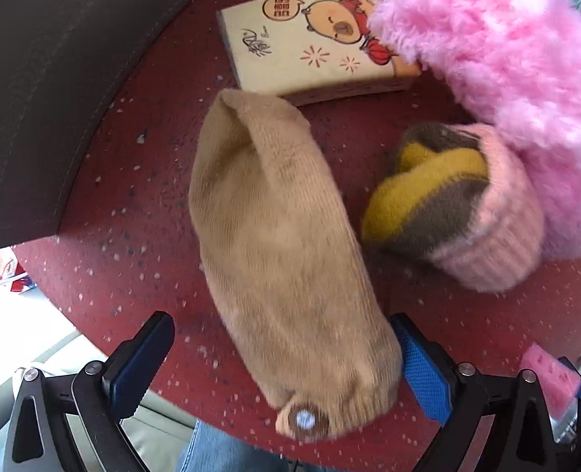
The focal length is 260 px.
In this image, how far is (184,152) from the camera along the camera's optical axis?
0.098 m

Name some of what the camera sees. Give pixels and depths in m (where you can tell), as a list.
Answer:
- cartoon-printed box (313, 42): 0.073 m
- dark curved wall (35, 80)
- red speckled table (131, 255): 0.104 m
- tan sock (276, 255): 0.087 m

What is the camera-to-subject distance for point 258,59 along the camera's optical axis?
0.246 feet

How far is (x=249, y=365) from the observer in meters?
0.103

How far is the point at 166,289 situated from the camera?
107 mm

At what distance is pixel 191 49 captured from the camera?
0.090 metres

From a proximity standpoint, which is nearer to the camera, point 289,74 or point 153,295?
point 289,74

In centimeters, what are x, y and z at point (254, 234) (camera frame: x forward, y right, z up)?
(9.0, -1.3, 0.1)

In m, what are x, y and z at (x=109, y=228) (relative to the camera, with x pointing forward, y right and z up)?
(0.101, -0.087, 0.004)

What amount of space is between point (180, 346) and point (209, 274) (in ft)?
0.153

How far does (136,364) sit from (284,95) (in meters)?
0.107

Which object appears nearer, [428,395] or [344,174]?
[428,395]

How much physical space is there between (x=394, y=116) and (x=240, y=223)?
0.082 meters

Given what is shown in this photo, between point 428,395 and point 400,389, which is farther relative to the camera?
point 400,389

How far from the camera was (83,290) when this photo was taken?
4.12 inches

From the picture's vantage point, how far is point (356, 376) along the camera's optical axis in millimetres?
82

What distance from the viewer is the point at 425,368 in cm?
7.3

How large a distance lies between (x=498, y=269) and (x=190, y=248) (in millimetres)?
120
